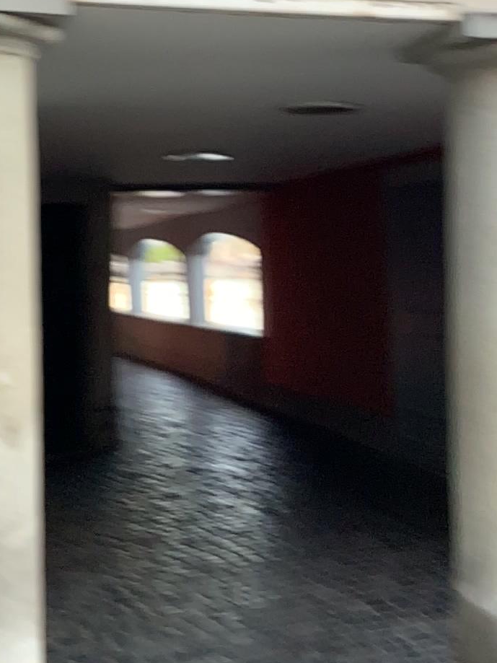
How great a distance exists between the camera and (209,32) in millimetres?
3519

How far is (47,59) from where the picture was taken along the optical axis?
13.1ft

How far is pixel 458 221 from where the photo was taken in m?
3.66

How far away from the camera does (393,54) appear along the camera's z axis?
3728mm

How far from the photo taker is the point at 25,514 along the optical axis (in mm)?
3052

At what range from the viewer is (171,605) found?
4.90 meters

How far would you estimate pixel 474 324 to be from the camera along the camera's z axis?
3.61 metres

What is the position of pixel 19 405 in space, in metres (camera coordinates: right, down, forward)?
(-0.59, 0.19, 3.05)

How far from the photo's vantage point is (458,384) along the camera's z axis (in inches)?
143

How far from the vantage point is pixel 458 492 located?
3.65 meters
